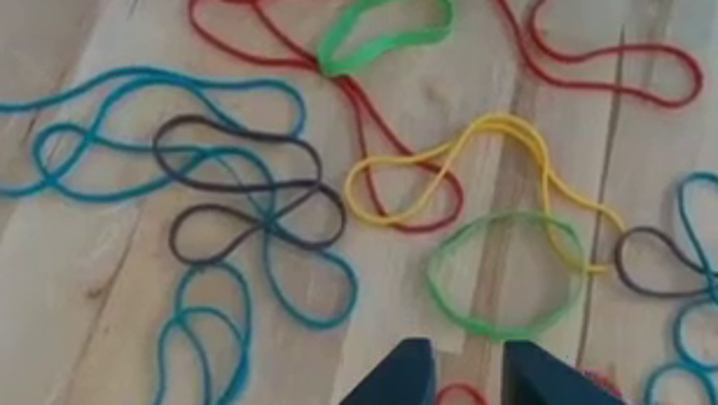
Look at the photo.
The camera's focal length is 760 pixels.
What's the depth of the spot at (702, 261) in this frame, in inches? Digits only. 11.7
what depth is the spot at (185, 22) at
Use inches. Digits only. 13.1
How much is the distance from the spot at (574, 31) to the spot at (202, 106), in inches? Digits only. 6.6
